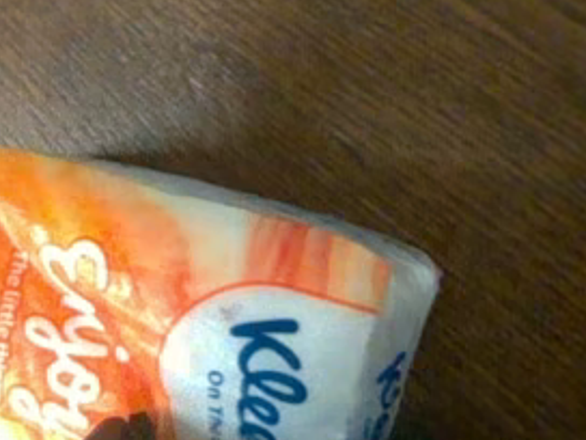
When you look at this picture and think about how far things are from the camera, which would you say is nearer, the surface at (x=31, y=7) or the surface at (x=227, y=380)?
Answer:
surface at (x=227, y=380)
Based on this photo, what's the distance between the surface at (x=227, y=78) and the surface at (x=326, y=141)? (in cm)
Answer:
2.1
How far from the camera would you say the surface at (x=182, y=1) is? (in cm)
Answer:
12.1
